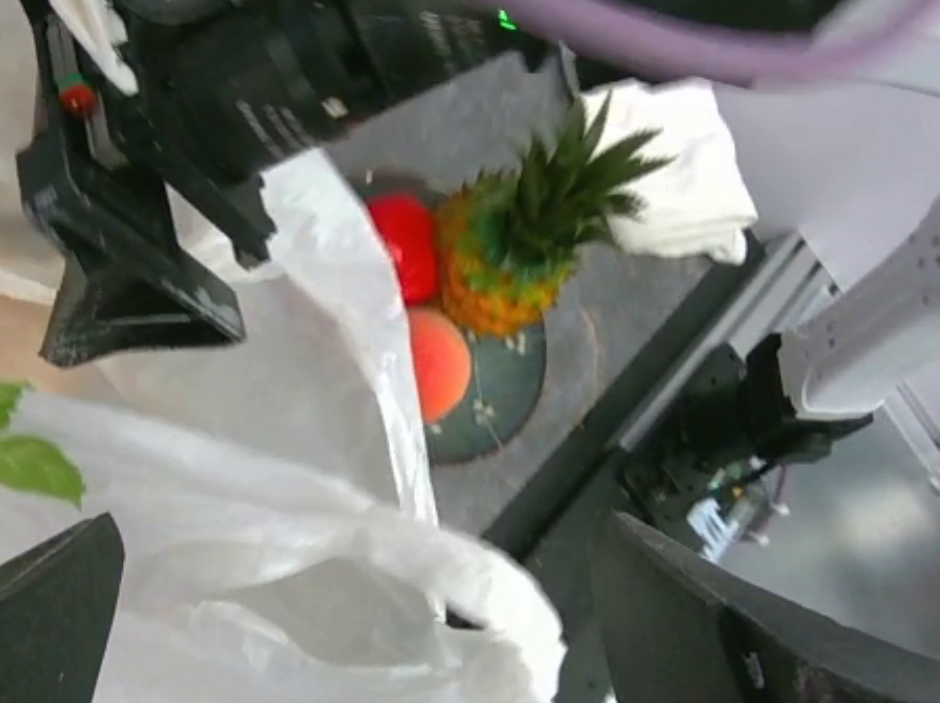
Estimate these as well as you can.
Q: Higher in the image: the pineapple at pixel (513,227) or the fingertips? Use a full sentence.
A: The pineapple at pixel (513,227) is higher in the image.
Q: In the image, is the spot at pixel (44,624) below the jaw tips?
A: Yes.
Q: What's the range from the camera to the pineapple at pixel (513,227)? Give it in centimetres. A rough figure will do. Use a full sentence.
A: The estimated depth of the pineapple at pixel (513,227) from the camera is 49cm.
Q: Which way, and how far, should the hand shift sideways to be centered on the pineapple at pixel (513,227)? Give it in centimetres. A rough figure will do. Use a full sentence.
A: Centering the tool tip on the pineapple at pixel (513,227) calls for a sideways translation of 9cm to the right.
